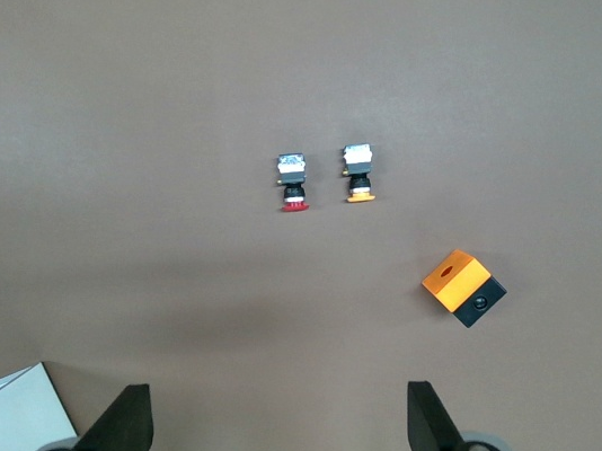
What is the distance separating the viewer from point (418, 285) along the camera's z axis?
0.638 metres

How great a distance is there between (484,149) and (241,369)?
18.91 inches

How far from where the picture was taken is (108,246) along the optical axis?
2.112 feet

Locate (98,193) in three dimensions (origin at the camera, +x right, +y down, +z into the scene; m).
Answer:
(-0.293, -0.046, 0.635)

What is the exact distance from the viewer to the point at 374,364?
655 millimetres

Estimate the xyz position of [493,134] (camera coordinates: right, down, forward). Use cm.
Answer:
(27.1, -12.8, 61.0)

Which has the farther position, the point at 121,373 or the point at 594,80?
the point at 121,373

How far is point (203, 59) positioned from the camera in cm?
61.0

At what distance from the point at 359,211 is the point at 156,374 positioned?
0.395 meters

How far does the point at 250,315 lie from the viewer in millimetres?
650

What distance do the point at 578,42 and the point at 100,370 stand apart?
0.839 meters

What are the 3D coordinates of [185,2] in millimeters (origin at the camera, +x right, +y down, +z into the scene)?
(-158, -305, 601)

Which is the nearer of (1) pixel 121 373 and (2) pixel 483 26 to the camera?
(2) pixel 483 26

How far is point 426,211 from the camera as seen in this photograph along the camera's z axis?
0.625 metres

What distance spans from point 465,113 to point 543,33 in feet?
0.492

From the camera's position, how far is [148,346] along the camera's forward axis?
2.164ft

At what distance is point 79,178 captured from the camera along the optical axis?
0.634 m

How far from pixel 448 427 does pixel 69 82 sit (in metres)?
0.672

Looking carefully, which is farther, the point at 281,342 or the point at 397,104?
the point at 281,342

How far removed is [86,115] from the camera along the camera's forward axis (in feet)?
2.044

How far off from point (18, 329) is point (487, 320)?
708 millimetres
